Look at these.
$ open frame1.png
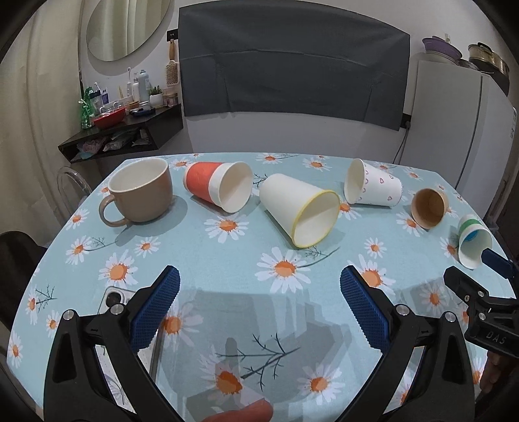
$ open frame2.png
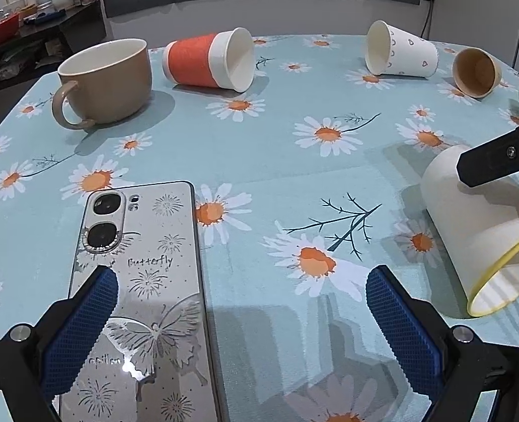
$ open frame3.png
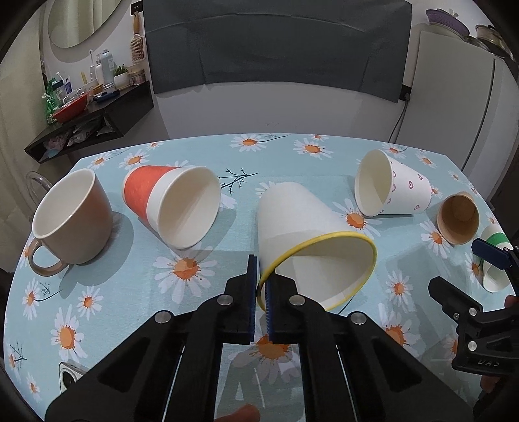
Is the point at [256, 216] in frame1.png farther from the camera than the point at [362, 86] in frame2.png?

No.

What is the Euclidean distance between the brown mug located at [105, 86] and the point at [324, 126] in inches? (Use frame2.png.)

8.1

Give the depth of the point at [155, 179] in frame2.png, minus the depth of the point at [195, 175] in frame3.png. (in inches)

2.6

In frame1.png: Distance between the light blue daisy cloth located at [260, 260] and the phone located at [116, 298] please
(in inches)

6.5

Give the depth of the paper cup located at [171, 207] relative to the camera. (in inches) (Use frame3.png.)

5.9

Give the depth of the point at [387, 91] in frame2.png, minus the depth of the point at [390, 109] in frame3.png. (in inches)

-16.4

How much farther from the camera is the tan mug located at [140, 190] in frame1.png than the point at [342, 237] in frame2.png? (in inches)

1.2

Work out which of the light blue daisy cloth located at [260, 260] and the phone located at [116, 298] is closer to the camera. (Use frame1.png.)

phone

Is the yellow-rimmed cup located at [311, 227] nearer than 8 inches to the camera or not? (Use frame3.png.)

Yes.

